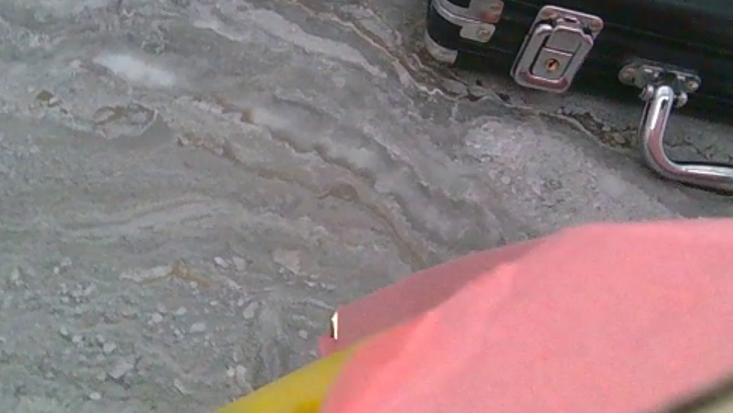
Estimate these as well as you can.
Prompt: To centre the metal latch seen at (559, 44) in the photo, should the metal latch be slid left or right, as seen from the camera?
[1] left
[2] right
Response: 1

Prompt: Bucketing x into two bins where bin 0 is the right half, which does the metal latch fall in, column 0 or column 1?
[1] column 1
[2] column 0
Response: 2

